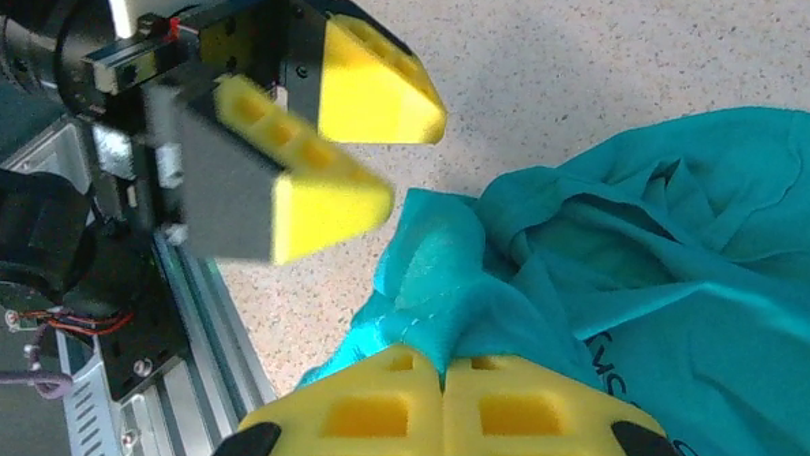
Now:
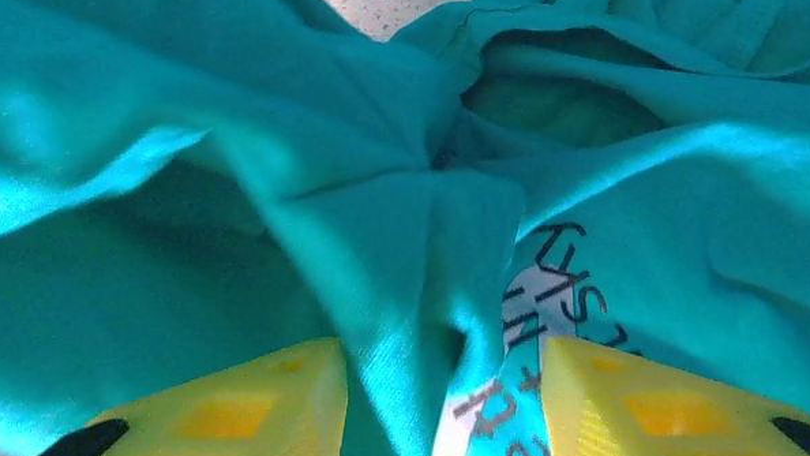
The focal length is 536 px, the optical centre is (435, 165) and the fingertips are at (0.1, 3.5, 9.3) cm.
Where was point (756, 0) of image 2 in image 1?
[726, 218]
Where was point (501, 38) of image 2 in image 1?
[578, 197]
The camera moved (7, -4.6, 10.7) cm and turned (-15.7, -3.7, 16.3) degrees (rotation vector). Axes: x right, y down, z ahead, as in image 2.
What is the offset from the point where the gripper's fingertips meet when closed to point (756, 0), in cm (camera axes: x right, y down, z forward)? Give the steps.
Match in image 1: (726, 218)
Lens distortion: small
Without the rotation = (726, 218) rotated by (15.7, 3.7, -16.3) degrees = (765, -25)
Parallax in y = -25 - 0 = -25 px
Pixels from centre = -25 - 165 = -190 px
Depth = (focal length * move down - pixels from centre * move ahead) / parallax = (536 * (-4.6) - (-190) * 10.7) / (-25) = (-2465.6 - (-2033)) / (-25) = -432.6 / (-25) = 17.3 cm
Right of the camera ~ 10.5 cm
Down from the camera ~ -5.4 cm
From the fingertips = (right, down, depth) - fingertips = (10.5, -5.4, 17.3) - (0.1, 3.5, 9.3) = (10.4, -8.9, 8.0) cm
Between the fingers? no
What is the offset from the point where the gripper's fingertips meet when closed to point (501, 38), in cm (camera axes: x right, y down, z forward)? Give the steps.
Match in image 1: (578, 197)
Lens distortion: small
Without the rotation = (578, 197) rotated by (15.7, 3.7, -16.3) degrees = (603, 0)
Parallax in x = 603 - 501 = 102 px
Pixels from centre = 603 - 435 = 168 px
Depth = (focal length * move right - pixels from centre * move ahead) / parallax = (536 * 7 - 168 * 10.7) / 102 = (3752 - 1797.6) / 102 = 1954.4 / 102 = 19.2 cm
Right of the camera = (x - centre x) * depth / focal length = (501 - 435) * 19.2 / 536 = 2.4 cm
Down from the camera = (y - centre y) * depth / focal length = (38 - 165) * 19.2 / 536 = -4.5 cm
From the fingertips = (right, down, depth) - fingertips = (2.4, -4.5, 19.2) - (0.1, 3.5, 9.3) = (2.3, -8.0, 9.9) cm
Between the fingers? no
